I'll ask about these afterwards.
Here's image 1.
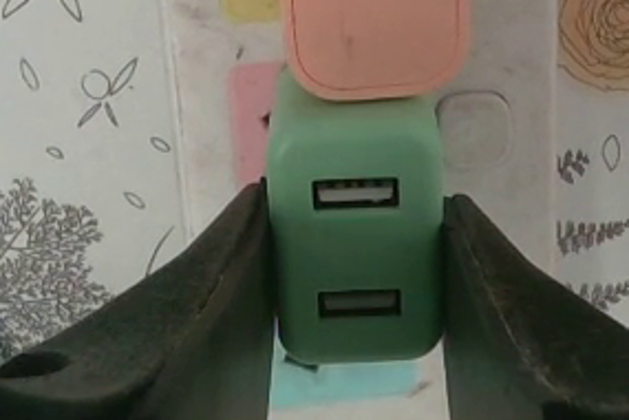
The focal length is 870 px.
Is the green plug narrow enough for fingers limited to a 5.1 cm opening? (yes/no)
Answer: Yes.
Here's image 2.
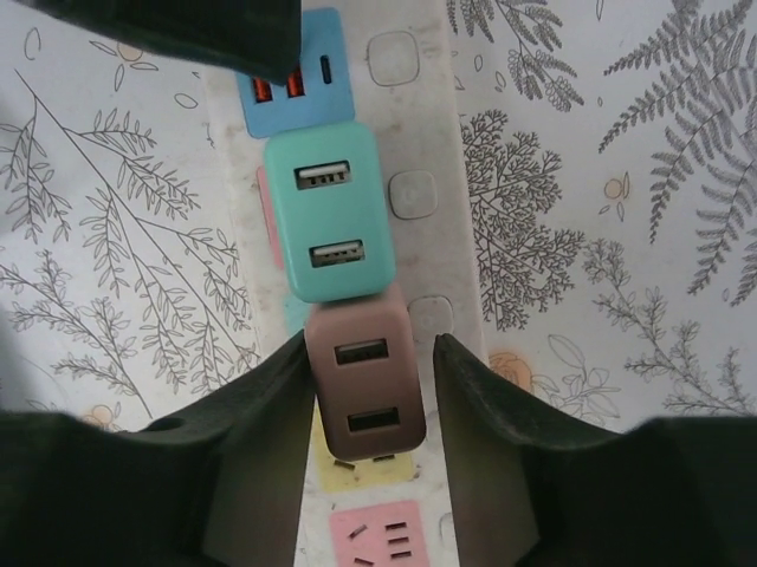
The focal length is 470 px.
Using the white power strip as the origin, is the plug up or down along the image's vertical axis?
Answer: Down.
